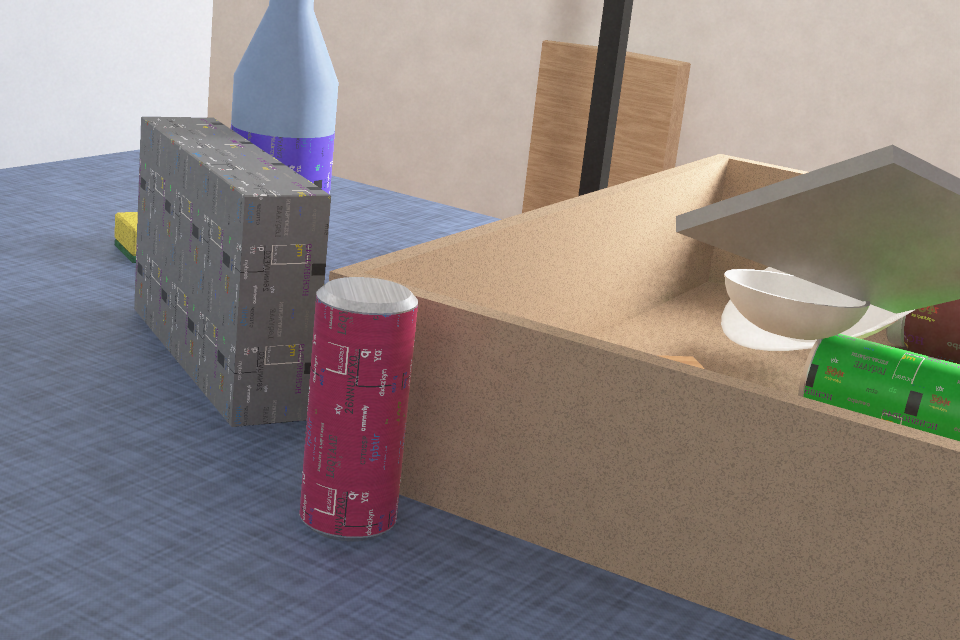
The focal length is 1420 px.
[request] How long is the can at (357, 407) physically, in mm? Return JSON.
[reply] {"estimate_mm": 140}
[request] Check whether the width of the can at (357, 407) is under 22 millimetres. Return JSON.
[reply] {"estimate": false}
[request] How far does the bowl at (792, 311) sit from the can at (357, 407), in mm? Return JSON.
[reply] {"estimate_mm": 336}
